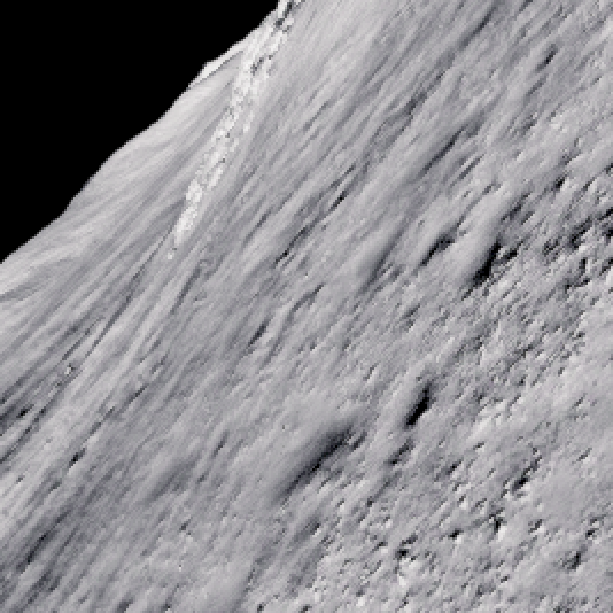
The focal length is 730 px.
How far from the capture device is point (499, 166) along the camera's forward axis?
725 centimetres

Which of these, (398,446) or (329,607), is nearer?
(329,607)

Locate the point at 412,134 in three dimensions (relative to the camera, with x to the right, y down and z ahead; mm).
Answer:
(1392, -2385, 10088)

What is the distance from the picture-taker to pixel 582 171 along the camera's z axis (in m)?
5.95

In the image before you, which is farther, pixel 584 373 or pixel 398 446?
pixel 398 446

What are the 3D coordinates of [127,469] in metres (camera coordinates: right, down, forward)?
(-3.20, 2.82, 12.89)

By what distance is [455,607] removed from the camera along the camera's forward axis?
14.5 ft

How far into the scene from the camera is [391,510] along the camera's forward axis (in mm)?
5481

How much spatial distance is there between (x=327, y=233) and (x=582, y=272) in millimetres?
5889

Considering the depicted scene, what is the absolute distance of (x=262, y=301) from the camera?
11.7 metres

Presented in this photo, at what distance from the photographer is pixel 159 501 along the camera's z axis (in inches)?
403

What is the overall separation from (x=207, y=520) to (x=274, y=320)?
3194 millimetres

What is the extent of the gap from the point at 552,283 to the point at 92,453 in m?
13.5

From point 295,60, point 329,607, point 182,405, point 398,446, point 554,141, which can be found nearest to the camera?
point 329,607

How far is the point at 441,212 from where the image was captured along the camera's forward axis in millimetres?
7760

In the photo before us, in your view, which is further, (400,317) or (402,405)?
(400,317)

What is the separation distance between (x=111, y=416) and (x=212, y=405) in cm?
750

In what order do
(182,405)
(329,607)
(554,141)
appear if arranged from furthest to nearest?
(182,405) → (554,141) → (329,607)

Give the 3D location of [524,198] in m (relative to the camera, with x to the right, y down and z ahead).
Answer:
(1.82, -0.95, 6.47)

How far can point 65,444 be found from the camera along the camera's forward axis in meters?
21.2

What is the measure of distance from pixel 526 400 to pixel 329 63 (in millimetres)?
14217

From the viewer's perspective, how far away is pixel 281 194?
1485 cm

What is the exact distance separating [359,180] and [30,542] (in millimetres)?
11539
